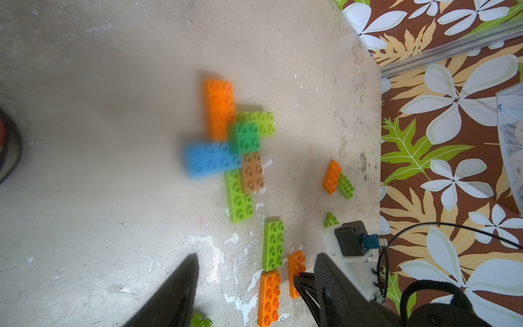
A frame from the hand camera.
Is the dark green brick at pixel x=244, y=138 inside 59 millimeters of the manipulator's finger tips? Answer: No
